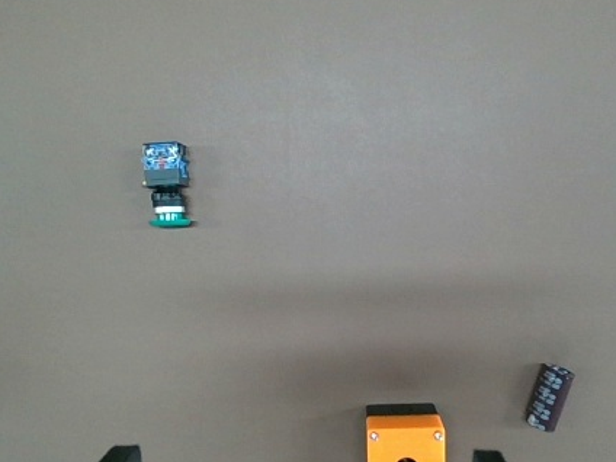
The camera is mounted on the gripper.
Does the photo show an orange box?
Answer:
Yes.
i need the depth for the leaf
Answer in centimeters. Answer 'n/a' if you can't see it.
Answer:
n/a
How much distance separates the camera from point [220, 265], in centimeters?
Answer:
About 56.8 cm.
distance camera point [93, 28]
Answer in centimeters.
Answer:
About 56.2 cm.
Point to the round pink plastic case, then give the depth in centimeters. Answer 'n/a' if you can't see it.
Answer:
n/a
